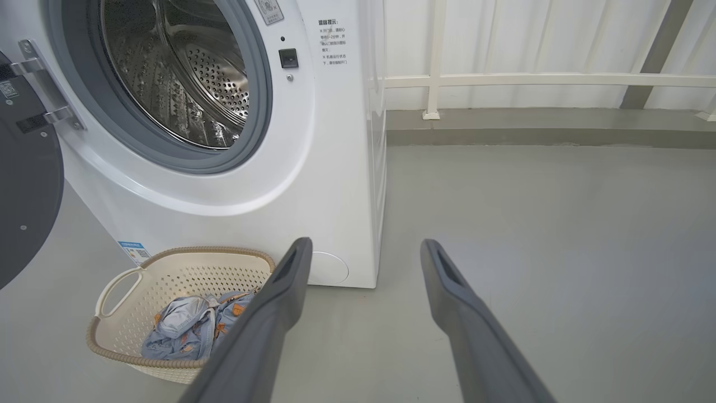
1. So which is further, point 531,222 or point 213,277? Use a full sentence.
Of point 531,222 and point 213,277, the one farther from the camera is point 531,222.
2. Checking: how far is point 429,36 from my camera right now? Use a full sentence.
Seen from the camera, point 429,36 lies at a depth of 0.982m.
3. How far into the scene is point 125,379, counting from the camera? Use a full sentence.
The distance between the lens and point 125,379 is 0.478m.
4. Need the farther of point 210,262 and point 202,351 from the camera. Use a full sentence.
From the camera's viewpoint, the farther of point 210,262 and point 202,351 is point 210,262.
5. Camera-to-point 368,74 range? Use a full sentence.
The camera is separated from point 368,74 by 0.351m.
6. How far is point 531,222 away from point 125,379? Use a full sentence.
distance from point 531,222 to point 125,379 is roughly 0.939m
